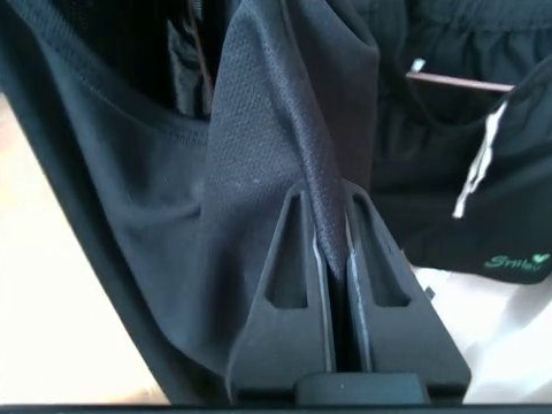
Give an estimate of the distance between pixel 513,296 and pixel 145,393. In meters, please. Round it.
1.02 meters
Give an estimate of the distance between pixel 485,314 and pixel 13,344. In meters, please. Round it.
1.39 meters
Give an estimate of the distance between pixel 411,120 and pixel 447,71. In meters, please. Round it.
0.07 meters
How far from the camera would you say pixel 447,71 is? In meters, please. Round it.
0.42 meters
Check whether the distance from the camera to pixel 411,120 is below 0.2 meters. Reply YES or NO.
NO
